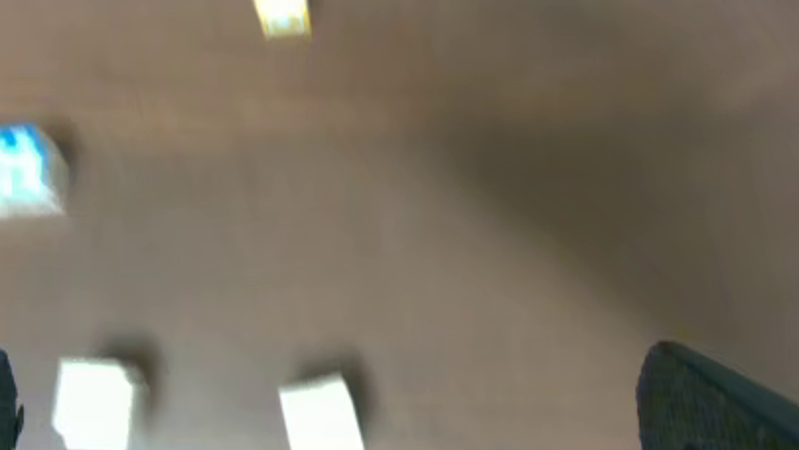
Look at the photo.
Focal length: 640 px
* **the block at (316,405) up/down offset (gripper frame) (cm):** 15 down
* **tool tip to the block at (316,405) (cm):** 21
